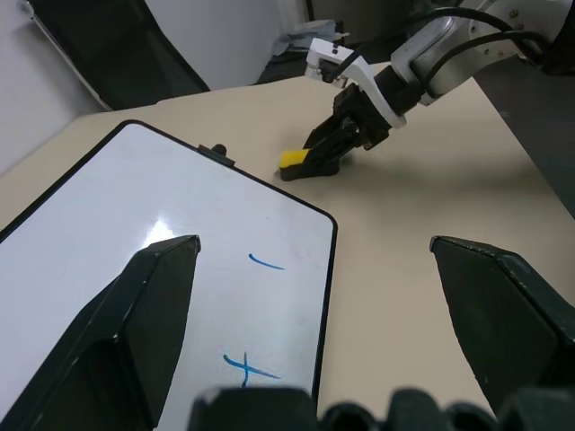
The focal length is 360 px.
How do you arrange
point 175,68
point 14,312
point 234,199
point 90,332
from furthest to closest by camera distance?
point 175,68
point 234,199
point 14,312
point 90,332

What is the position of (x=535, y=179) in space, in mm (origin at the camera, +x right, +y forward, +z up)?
(235, 332, 37)

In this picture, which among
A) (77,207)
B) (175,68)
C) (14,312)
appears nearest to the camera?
(14,312)

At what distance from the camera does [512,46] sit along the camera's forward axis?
10.84 inches

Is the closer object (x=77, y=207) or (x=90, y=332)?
(x=90, y=332)

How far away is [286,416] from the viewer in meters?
0.048

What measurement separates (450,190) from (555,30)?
0.473 feet

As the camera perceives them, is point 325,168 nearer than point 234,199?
No

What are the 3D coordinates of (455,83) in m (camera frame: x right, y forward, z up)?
(0.146, 0.305, 0.117)

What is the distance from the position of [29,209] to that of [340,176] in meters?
0.280

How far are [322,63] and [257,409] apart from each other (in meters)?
0.330

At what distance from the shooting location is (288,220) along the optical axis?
0.967 feet

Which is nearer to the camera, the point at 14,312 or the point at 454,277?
the point at 454,277

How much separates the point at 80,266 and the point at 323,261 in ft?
0.553

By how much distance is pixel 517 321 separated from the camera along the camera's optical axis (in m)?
0.067

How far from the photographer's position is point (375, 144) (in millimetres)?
362

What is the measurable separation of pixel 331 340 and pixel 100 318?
0.203 meters

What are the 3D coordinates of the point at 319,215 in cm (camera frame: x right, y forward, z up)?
(2.8, 31.5, 0.2)

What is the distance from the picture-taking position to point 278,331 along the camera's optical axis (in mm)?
227

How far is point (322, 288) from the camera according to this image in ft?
0.869

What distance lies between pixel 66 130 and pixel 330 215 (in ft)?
2.239

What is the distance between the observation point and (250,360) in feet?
0.681

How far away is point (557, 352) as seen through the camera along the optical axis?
5.9 centimetres
